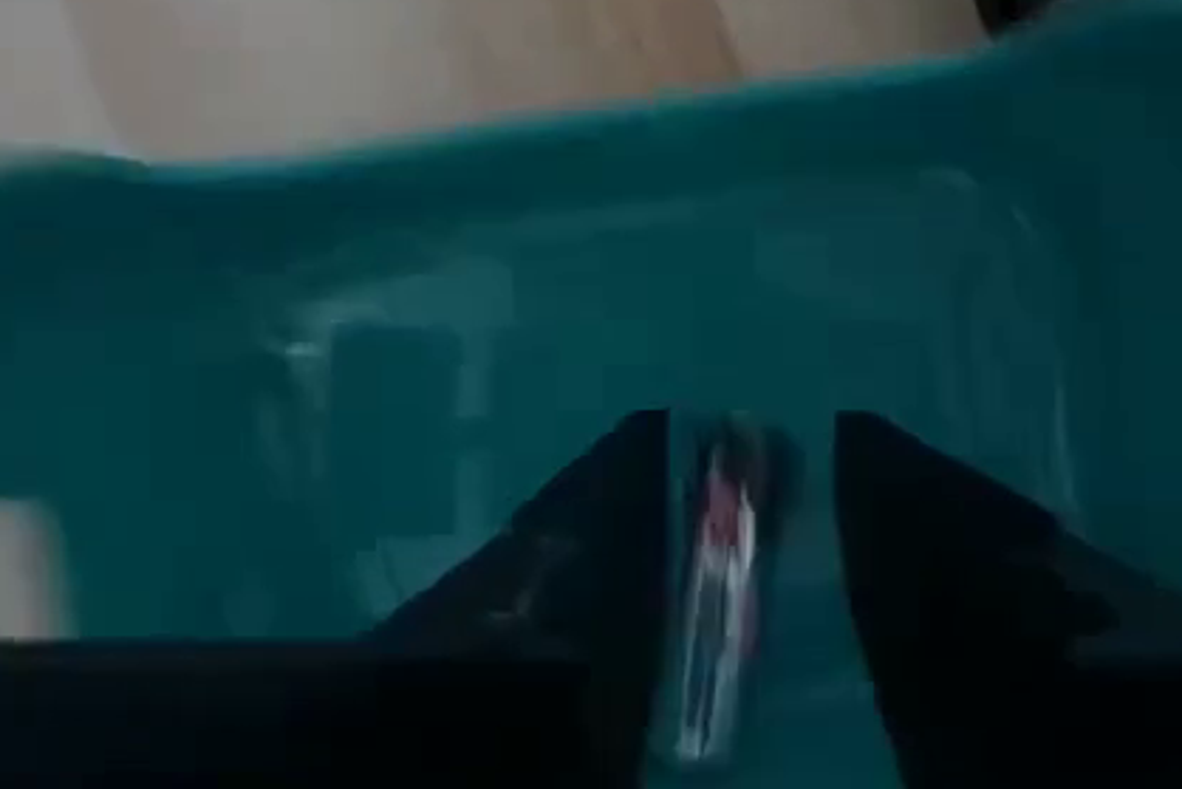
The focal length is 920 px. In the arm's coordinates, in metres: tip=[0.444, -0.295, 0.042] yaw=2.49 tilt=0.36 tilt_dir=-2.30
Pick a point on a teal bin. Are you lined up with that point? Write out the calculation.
Teal bin: at (272, 360)
Spot straight below the gripper: (714, 413)
Offset right in the picture ≈ -0.064 m
Offset up in the picture ≈ 0.009 m
Picture right, in the arm's axes = (cos(yaw), sin(yaw)) = (cos(2.49), sin(2.49)) = (-0.795, 0.606)
Picture up, in the arm's axes = (-sin(yaw), cos(yaw)) = (-0.606, -0.795)
Move = offset right × picture right + offset up × picture up = -0.064 × (-0.795, 0.606) + 0.009 × (-0.606, -0.795) = (0.045, -0.046) m
Goal = tip + move = (0.444, -0.295) + (0.045, -0.046) = (0.489, -0.341) m
Length of the move = √(0.045² + (-0.046)²) = 0.064 m
Lined up (within 0.02 m)? 0.064 ≥ 0.02, so no
